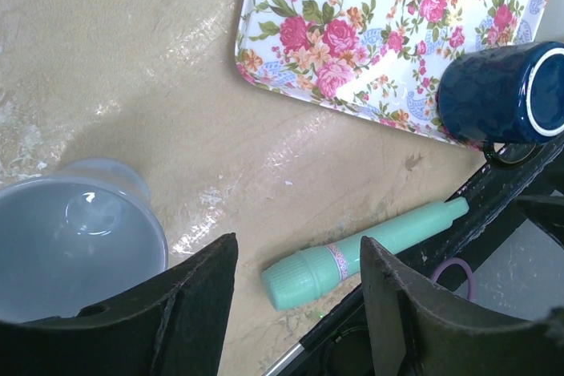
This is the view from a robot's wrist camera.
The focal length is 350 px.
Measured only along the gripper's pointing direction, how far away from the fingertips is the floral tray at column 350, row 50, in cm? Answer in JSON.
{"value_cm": 19.9}
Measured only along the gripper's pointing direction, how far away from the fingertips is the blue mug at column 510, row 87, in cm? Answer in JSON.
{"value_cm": 15.6}
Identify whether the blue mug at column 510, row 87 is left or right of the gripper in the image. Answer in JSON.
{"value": "right"}
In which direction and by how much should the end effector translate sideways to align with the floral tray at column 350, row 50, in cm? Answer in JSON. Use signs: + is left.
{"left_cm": -3.7}
